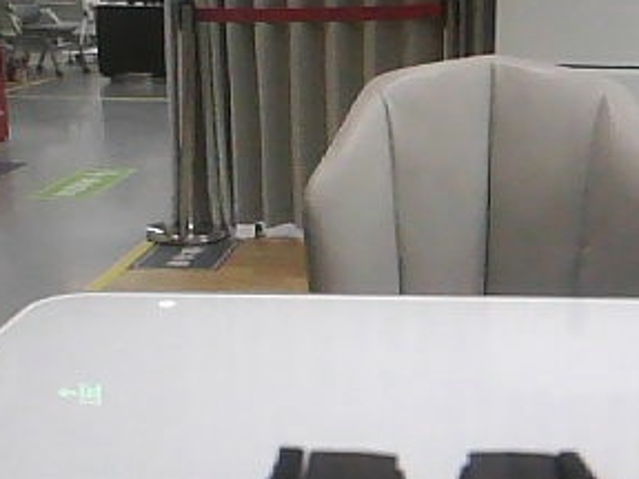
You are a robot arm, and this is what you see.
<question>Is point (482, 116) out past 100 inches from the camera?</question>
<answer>no</answer>
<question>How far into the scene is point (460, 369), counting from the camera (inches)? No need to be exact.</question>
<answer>30 inches, roughly.</answer>
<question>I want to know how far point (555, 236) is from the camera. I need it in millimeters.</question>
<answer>Maybe 1329 millimeters.</answer>
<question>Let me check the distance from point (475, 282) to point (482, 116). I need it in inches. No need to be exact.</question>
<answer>Approximately 8 inches.</answer>
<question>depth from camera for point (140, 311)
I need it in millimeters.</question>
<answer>Roughly 888 millimeters.</answer>
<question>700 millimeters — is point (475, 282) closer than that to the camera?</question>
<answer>no</answer>
